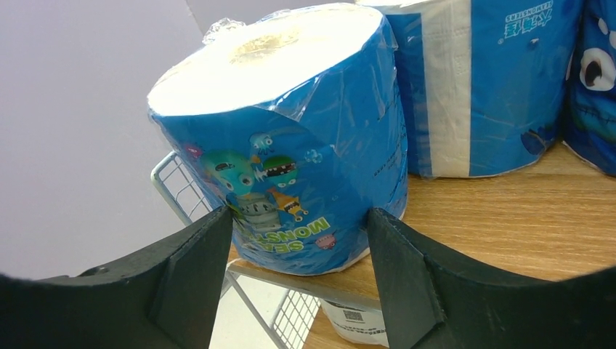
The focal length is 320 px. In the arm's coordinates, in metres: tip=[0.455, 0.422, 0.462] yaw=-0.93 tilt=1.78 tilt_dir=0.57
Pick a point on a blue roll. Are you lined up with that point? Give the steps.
Blue roll: pixel (591, 120)
Spot straight below the gripper: (299, 212)
Offset right in the picture ≈ 0.145 m
Offset up in the picture ≈ 0.027 m
Picture right, in the arm's axes = (cos(yaw), sin(yaw)) = (cos(-0.93), sin(-0.93)) = (0.598, -0.802)
Picture up, in the arm's axes = (-sin(yaw), cos(yaw)) = (0.802, 0.598)
Move = offset right · picture right + offset up · picture up = 0.145 · (0.598, -0.802) + 0.027 · (0.802, 0.598) = (0.108, -0.100) m
New position = tip + move = (0.455, 0.422) + (0.108, -0.100) = (0.563, 0.322) m
Length of the move = √(0.108² + (-0.100)²) = 0.147 m
Lined up (within 0.02 m)? 0.147 ≥ 0.02, so no
